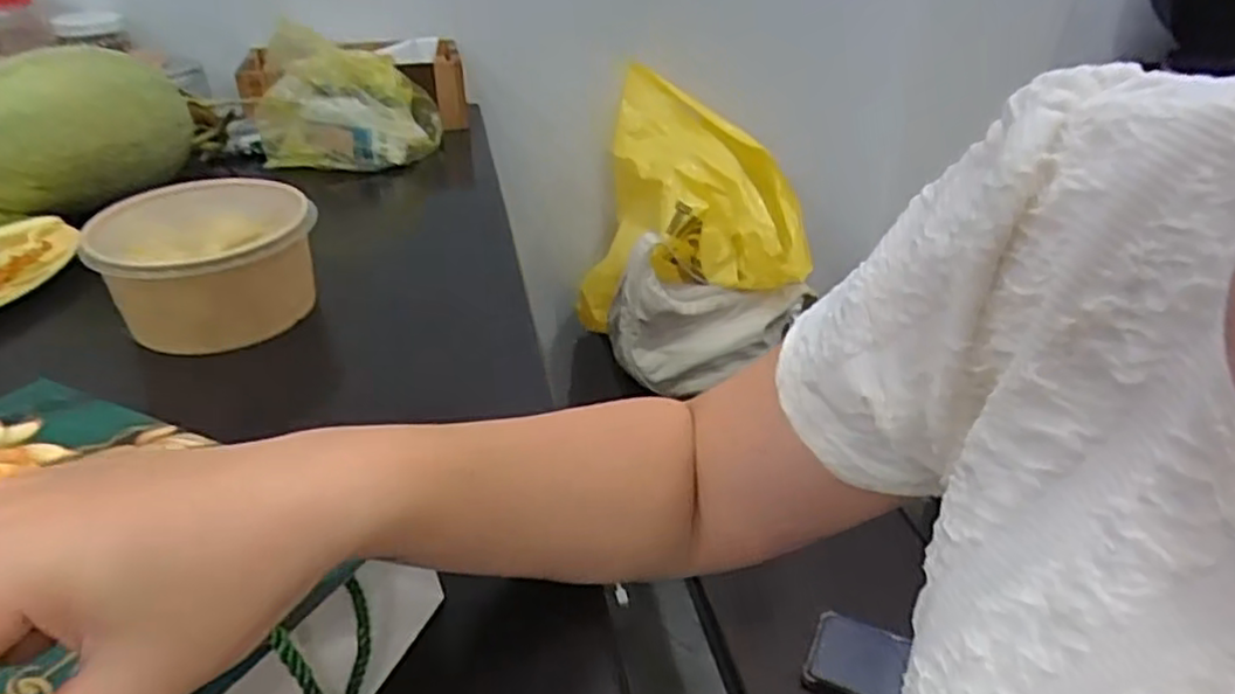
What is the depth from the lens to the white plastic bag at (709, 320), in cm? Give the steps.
Edge pixels: (632, 250), (808, 307)
True span parallel to the image plane ≈ 23.7 cm
Apparent span = √((808 - 632)² + (307 - 250)²) = 185 px
Focal length ≈ 790 px
Depth = focal length × true span / apparent span = 790 × 23.7 / 185 = 101.2 cm
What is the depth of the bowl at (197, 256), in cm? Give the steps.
Edge pixels: (78, 257), (312, 257)
True span parallel to the image plane ≈ 16.8 cm
Apparent span = 312 - 78 = 234 px
Depth = focal length × true span / apparent span = 790 × 16.8 / 234 = 56.7 cm
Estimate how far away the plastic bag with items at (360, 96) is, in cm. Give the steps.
Edge pixels: (253, 112), (439, 113)
True span parallel to the image plane ≈ 20.2 cm
Apparent span = √((439 - 253)² + (113 - 112)²) = 186 px
Depth = focal length × true span / apparent span = 790 × 20.2 / 186 = 85.8 cm
